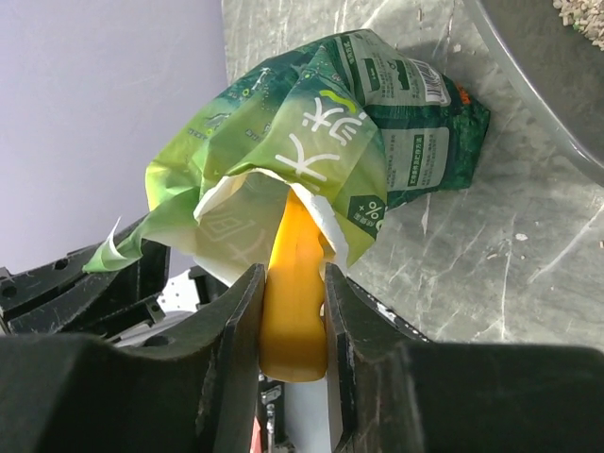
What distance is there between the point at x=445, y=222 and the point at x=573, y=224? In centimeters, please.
approximately 9.9 centimeters
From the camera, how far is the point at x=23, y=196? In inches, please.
approximately 24.6 inches
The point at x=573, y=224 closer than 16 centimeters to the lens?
no
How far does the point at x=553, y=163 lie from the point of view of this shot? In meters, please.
approximately 0.227 meters
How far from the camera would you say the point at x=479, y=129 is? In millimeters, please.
approximately 253 millimeters
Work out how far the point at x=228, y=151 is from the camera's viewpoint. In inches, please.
approximately 8.9 inches
